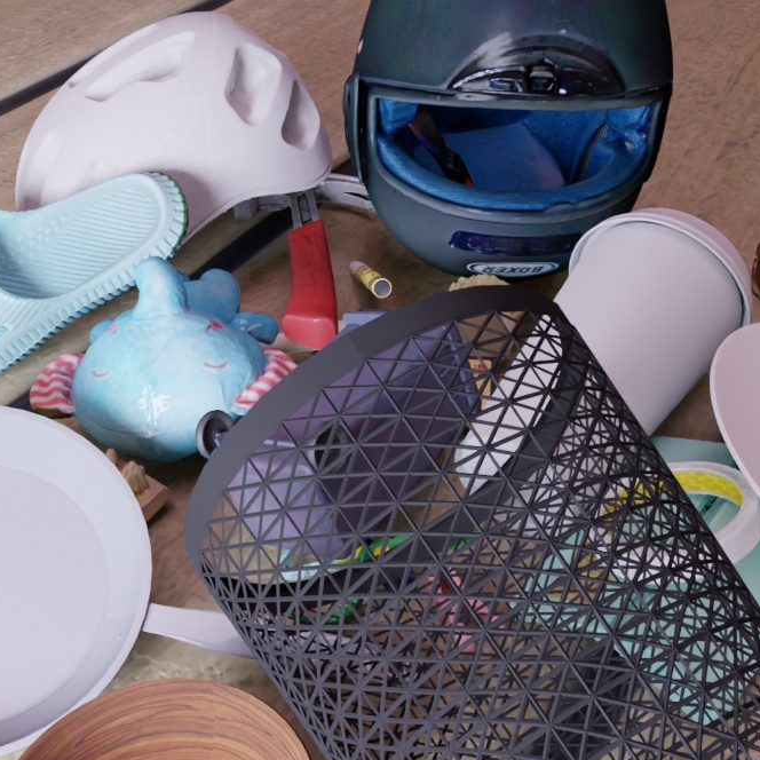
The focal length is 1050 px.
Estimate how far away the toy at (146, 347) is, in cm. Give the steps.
Edge pixels: (85, 432), (238, 288)
Real span parallel to the image plane: about 14.3 cm
Apparent span = sqrt((238 - 85)^2 + (432 - 288)^2) = 210 px
Depth = focal length * real span / apparent span = 1050 * 14.3 / 210 = 71.5 cm
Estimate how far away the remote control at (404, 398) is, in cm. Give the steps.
Edge pixels: (297, 440), (476, 350)
Real span parallel to the image plane: about 14.1 cm
Apparent span = sqrt((476 - 297)^2 + (440 - 350)^2) = 200 px
Depth = focal length * real span / apparent span = 1050 * 14.1 / 200 = 74.0 cm
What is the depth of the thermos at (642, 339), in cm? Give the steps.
Edge pixels: (698, 219), (470, 494)
Real span parallel to the image plane: about 23.2 cm
Apparent span = sqrt((698 - 470)^2 + (494 - 219)^2) = 357 px
Depth = focal length * real span / apparent span = 1050 * 23.2 / 357 = 68.2 cm
